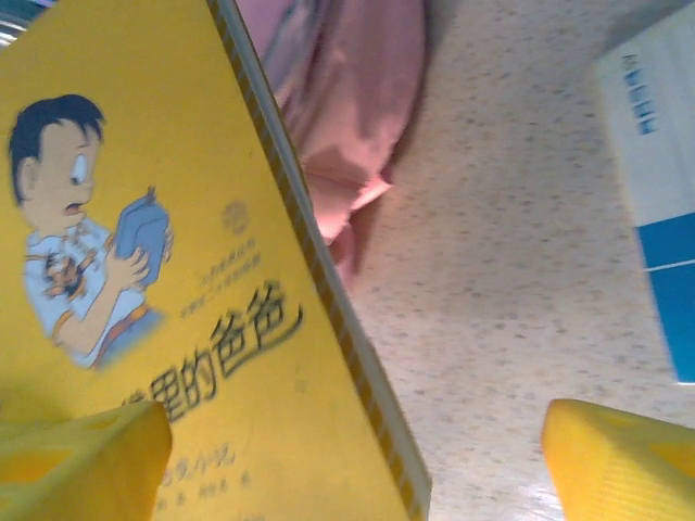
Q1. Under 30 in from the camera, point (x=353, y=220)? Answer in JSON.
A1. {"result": true}

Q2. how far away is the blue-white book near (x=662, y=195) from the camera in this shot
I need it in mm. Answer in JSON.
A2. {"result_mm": 162}

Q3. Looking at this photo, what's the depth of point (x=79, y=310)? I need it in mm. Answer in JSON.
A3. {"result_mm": 147}

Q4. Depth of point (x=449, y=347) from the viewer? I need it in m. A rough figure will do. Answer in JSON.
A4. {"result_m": 0.24}

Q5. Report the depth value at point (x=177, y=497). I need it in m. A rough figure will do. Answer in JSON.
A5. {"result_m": 0.13}

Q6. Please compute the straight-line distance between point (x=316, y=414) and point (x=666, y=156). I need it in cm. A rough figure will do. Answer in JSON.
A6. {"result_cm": 16}

